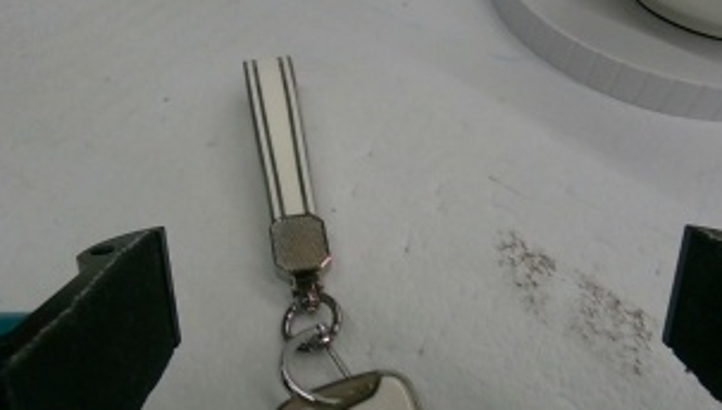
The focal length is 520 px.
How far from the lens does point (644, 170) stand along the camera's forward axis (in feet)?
0.597

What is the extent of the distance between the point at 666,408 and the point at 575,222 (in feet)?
0.197

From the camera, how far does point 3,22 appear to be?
22.7 cm

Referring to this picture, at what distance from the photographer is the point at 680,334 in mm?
88

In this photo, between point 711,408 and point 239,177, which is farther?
point 239,177

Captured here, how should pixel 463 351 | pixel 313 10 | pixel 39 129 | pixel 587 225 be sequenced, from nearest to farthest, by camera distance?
pixel 463 351 < pixel 587 225 < pixel 39 129 < pixel 313 10

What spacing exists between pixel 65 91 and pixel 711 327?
216 mm

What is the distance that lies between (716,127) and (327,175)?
0.150 meters

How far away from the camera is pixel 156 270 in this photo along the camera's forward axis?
3.39 inches

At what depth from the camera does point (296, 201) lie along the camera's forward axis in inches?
6.07

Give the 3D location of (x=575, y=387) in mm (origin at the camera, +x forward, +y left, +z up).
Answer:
(132, -56, -47)

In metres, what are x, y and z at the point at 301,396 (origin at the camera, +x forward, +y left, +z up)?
(0.117, 0.014, -0.044)

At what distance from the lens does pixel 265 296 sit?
0.146 metres

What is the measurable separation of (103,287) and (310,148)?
0.388 ft

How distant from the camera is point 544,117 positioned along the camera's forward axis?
0.198m

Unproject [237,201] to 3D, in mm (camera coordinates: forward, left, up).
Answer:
(168, 40, 1)

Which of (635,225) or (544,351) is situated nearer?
(544,351)

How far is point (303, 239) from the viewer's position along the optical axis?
0.482 feet

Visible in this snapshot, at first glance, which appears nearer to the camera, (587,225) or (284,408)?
(284,408)

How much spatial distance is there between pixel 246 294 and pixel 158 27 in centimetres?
14.2

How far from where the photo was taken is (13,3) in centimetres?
23.7

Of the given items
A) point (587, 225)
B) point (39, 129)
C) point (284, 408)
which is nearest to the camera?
point (284, 408)

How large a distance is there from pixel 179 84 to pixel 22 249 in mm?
84
